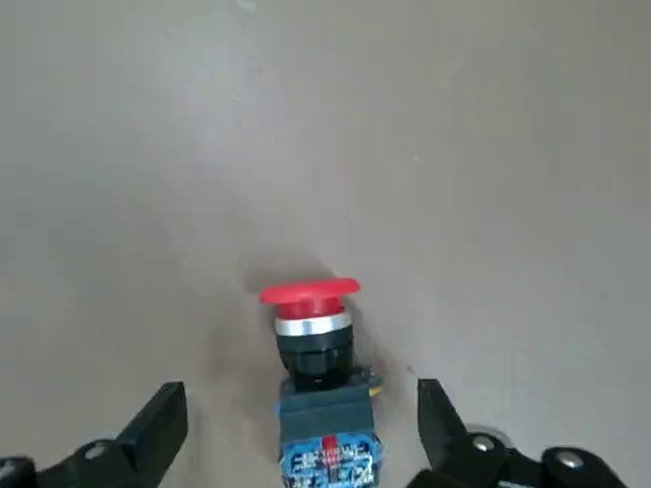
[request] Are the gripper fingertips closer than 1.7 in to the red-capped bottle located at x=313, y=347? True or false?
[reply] true
